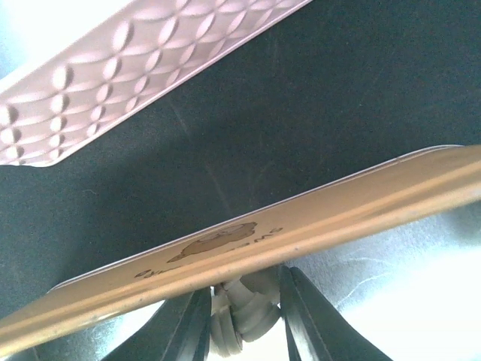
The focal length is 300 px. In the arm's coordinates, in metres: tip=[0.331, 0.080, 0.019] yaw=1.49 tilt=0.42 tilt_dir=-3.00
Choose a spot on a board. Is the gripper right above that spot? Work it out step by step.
Board: at (426, 182)
Spot straight below the gripper: (245, 283)
Gap right in the image ≈ 0.036 m
Gap up in the image ≈ 0.034 m
Image right, in the arm's axes = (cos(yaw), sin(yaw)) = (cos(1.49), sin(1.49)) = (0.081, 0.997)
Image up, in the arm's axes = (-sin(yaw), cos(yaw)) = (-0.997, 0.081)
Move = gap right * image right + gap up * image up = 0.036 * (0.081, 0.997) + 0.034 * (-0.997, 0.081) = (-0.031, 0.039) m
New position = tip + move = (0.331, 0.080) + (-0.031, 0.039) = (0.300, 0.119) m
Length of the move = sqrt((-0.031)^2 + 0.039^2) = 0.050 m
Lined up (within 0.02 m)? 0.050 >= 0.02, so no
